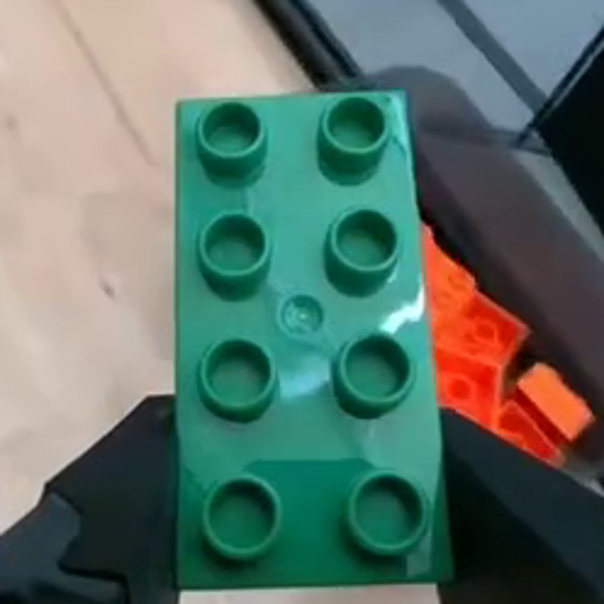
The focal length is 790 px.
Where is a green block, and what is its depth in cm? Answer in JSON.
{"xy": [308, 427], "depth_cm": 9.3}
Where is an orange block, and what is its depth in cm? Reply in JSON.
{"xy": [546, 398], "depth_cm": 30.5}
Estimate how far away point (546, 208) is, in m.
0.351
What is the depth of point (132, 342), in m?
0.358
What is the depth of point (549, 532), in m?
0.069
